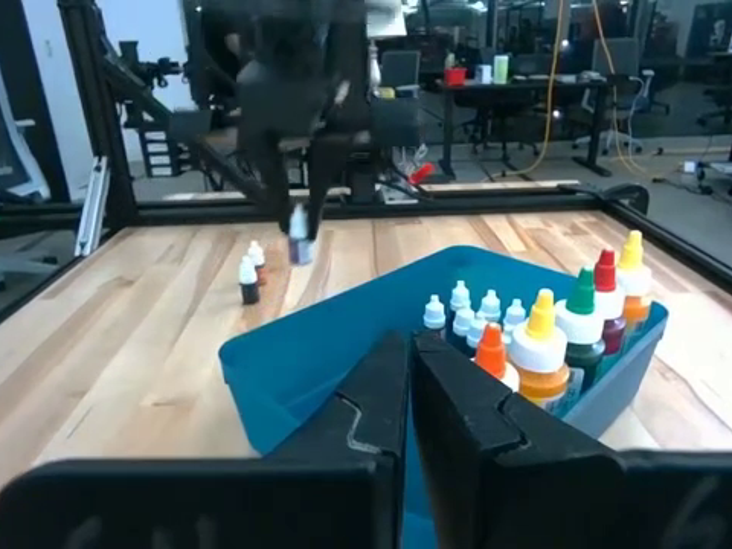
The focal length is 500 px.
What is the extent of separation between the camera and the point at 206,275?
0.59 meters

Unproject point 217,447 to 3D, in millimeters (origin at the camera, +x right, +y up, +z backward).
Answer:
(-93, -109, -312)

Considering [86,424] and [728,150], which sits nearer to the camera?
[86,424]

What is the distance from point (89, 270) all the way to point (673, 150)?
439.1 centimetres

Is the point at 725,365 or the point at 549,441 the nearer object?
the point at 549,441

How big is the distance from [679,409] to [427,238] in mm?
389

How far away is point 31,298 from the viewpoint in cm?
56.3

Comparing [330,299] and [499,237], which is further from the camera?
[499,237]

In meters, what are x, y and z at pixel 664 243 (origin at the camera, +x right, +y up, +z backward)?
(0.385, 0.040, -0.633)

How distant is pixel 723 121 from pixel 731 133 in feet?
0.36

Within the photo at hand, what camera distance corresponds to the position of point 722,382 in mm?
371

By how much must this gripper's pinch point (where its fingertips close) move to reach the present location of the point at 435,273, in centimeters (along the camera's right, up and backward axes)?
(4.7, 1.9, -31.4)

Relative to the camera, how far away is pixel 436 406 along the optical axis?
0.08 m

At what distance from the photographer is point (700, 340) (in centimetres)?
42.7

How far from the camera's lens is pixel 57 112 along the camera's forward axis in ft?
10.76

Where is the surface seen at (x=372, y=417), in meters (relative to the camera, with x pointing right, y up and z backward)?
(0.001, -0.019, -0.067)

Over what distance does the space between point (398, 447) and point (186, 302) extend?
504 mm

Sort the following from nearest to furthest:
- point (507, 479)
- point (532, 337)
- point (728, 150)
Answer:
1. point (507, 479)
2. point (532, 337)
3. point (728, 150)

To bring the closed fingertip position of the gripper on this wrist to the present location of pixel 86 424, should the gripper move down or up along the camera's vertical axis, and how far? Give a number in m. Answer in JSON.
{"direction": "down", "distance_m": 0.085}

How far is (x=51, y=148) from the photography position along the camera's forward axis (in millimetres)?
3309

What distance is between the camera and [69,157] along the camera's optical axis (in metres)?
3.36

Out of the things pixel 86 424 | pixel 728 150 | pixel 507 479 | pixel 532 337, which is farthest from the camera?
pixel 728 150

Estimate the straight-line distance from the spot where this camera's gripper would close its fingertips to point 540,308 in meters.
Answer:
0.15

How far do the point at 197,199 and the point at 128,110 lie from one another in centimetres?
16.6

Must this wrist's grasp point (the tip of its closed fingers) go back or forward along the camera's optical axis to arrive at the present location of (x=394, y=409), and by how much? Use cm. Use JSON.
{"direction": "back", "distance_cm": 4.0}

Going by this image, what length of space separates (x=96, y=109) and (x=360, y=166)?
0.38 metres

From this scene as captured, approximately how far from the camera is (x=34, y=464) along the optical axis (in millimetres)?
307
